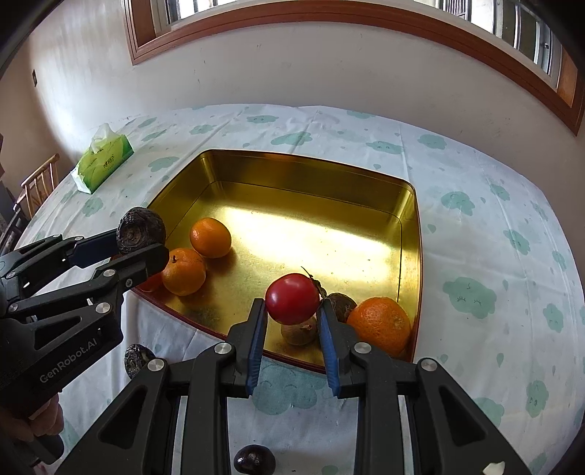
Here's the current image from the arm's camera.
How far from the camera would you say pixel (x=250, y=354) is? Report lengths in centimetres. Roughly 7.6 cm.
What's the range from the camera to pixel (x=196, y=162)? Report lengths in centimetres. Close to 22.9 cm.
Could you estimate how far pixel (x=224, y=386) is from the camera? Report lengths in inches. Roughly 2.5 in from the viewpoint.
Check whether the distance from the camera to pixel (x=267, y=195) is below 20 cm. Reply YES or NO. NO
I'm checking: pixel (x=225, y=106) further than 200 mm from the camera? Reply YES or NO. YES
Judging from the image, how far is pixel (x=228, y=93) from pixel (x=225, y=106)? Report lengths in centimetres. Roughly 16.5 cm.
